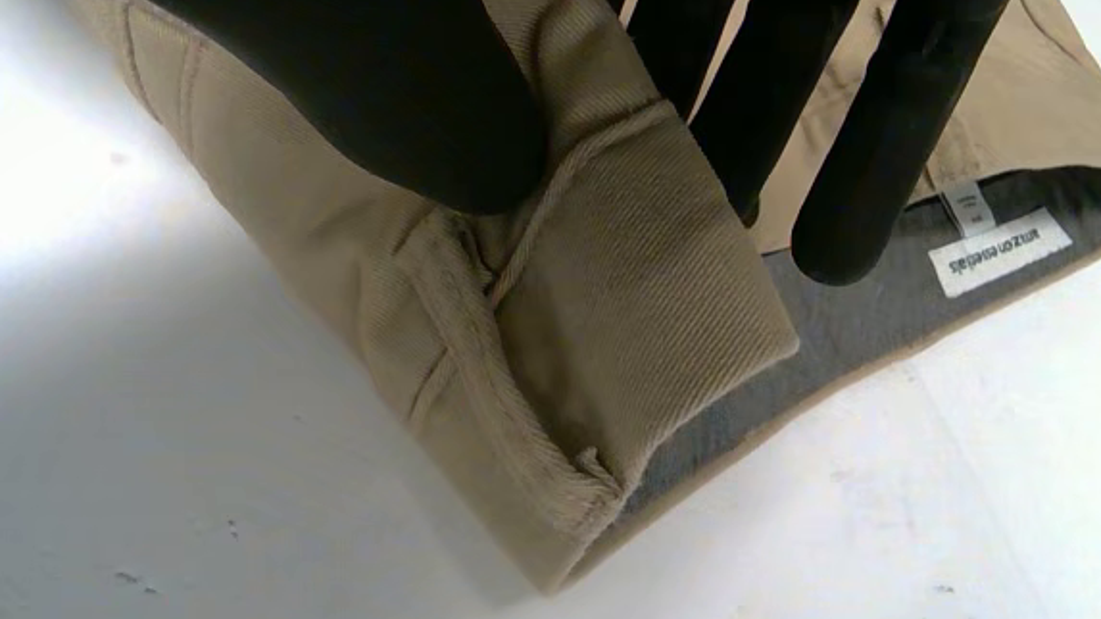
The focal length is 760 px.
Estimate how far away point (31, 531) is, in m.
0.12
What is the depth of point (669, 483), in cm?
17.6
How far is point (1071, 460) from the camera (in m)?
0.25
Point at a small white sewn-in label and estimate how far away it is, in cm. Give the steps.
Pixel: (996, 252)
Opposite edges: (992, 228), (1010, 273)
Span in pixels = sqrt((1010 - 992)**2 + (273 - 228)**2) = 48 px
Real span ~ 1.7 cm
Depth = focal length * real span / span in pixels = 760 * 1.7 / 48 = 26.9 cm
